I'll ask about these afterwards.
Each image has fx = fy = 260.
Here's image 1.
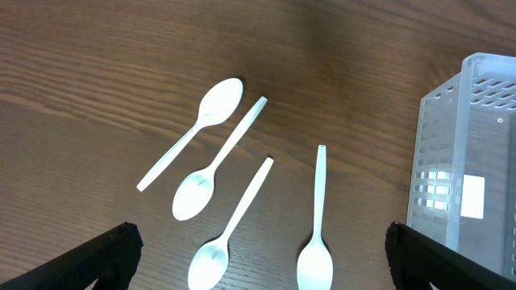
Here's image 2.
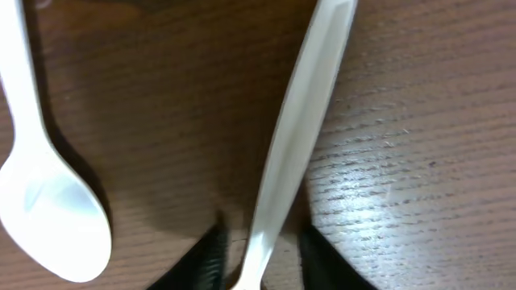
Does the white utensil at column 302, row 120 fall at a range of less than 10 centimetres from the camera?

Yes

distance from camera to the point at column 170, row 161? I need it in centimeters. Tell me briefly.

About 8.4 centimetres from the camera.

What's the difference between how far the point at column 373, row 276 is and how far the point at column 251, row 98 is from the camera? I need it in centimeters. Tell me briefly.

It's 2.7 centimetres deeper.

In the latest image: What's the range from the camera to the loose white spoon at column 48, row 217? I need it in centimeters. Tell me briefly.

Roughly 9.3 centimetres.

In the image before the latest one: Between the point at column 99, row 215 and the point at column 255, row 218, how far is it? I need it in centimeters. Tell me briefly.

I'd say 17.8 centimetres.

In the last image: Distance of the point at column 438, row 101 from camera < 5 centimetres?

No

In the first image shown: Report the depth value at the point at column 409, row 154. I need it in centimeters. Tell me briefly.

It's 29.4 centimetres away.

